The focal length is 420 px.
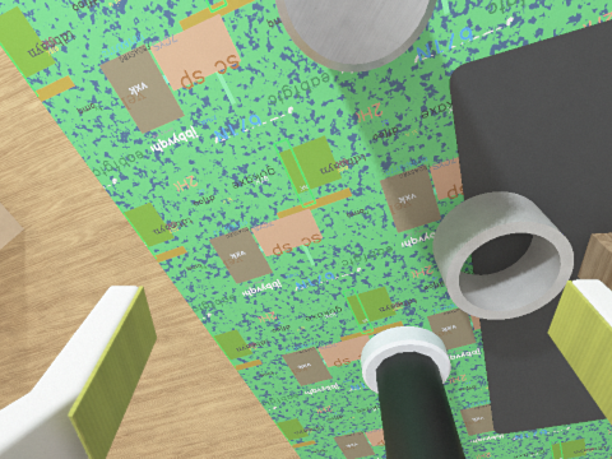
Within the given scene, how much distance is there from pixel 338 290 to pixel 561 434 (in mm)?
356

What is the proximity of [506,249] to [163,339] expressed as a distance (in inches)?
46.66

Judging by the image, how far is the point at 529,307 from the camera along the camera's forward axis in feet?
1.10

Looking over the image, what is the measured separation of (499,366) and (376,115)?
1.014 ft

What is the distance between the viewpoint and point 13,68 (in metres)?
0.90

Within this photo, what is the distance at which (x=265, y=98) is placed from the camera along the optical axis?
30.6 cm

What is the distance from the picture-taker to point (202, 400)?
57.88 inches

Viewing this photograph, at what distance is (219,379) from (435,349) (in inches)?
45.34

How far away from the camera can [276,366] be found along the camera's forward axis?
456 mm

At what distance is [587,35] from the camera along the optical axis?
27.5 centimetres

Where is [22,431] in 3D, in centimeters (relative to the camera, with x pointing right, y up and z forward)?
(-4.3, -3.1, 6.4)

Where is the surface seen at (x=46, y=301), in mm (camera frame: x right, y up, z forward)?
(-772, -214, 1248)

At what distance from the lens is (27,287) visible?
122.1cm

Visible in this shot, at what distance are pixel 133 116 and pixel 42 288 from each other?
113.7 centimetres

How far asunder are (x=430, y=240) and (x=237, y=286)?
0.602 ft

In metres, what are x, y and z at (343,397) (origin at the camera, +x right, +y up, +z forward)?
(0.043, -0.194, 0.480)

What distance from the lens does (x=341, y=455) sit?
1.778 feet

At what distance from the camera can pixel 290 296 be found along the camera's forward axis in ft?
1.32
